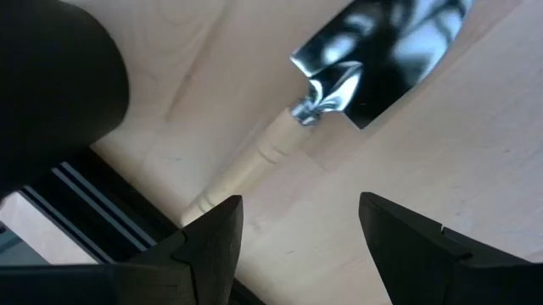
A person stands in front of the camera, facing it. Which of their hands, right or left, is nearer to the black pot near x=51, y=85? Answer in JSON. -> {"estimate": "right"}
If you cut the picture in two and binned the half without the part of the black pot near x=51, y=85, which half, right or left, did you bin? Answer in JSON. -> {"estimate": "right"}
